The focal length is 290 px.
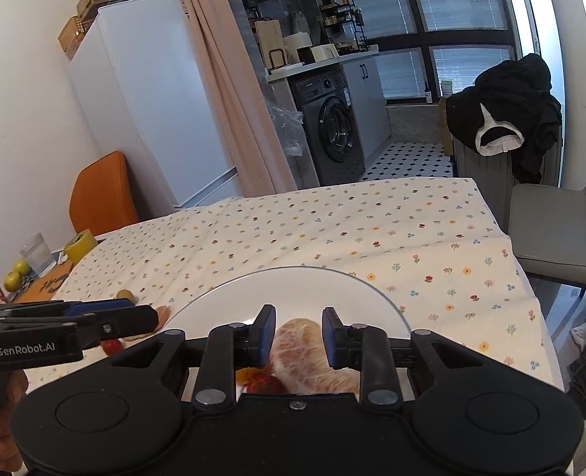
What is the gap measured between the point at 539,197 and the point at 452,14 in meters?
1.92

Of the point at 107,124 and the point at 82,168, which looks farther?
the point at 82,168

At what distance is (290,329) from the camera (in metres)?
0.21

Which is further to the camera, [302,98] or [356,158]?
[356,158]

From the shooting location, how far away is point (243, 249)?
0.37 metres

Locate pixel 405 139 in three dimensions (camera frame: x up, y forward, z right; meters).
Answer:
(0.908, 2.437, 1.022)

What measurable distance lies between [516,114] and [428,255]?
2.681 ft

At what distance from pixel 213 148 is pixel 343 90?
1.12 meters

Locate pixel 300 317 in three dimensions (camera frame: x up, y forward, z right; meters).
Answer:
(-0.063, 0.226, 0.005)

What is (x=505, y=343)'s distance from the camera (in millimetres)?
154

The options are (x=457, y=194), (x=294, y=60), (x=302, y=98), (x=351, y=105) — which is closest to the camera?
(x=457, y=194)

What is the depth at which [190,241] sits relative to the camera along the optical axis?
43.1 centimetres

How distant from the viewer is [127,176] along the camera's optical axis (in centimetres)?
100.7

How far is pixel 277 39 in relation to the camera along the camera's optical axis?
1.40 metres

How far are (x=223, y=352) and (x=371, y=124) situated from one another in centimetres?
237.4

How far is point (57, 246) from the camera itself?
106.4 cm

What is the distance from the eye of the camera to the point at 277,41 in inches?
55.19

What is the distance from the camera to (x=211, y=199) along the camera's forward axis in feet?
3.77

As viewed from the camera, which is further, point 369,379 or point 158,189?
point 158,189

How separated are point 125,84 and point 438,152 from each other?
220.7 centimetres

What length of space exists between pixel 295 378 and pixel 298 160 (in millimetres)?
1484

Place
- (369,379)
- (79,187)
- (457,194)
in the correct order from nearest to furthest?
1. (369,379)
2. (457,194)
3. (79,187)

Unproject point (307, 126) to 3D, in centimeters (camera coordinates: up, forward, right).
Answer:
(61.8, 154.5, 8.1)
